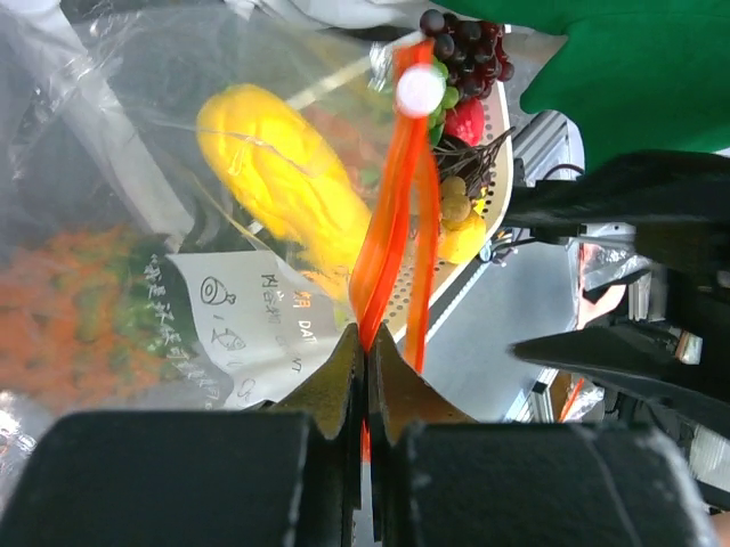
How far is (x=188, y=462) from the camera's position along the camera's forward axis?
0.104 feet

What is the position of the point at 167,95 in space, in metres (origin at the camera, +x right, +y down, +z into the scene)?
(-0.159, -0.141, 0.345)

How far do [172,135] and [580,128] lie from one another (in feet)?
1.040

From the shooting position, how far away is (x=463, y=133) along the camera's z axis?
482 millimetres

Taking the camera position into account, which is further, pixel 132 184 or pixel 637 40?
pixel 132 184

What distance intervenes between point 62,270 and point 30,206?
0.049 metres

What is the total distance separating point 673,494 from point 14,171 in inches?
14.88

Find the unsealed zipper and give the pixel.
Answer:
(386, 227)

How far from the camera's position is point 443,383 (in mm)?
682

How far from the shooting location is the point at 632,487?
0.031 m

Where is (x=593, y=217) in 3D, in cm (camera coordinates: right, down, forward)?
(10.7, -2.8, 21.4)

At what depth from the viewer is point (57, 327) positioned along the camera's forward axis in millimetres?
329

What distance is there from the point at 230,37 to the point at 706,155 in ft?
1.117

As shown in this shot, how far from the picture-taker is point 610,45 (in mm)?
287

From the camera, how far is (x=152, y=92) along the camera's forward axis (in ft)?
1.108

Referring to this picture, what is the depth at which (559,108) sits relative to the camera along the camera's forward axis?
1.114 ft

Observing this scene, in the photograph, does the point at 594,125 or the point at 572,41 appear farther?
the point at 594,125

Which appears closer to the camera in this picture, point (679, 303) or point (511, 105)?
point (679, 303)
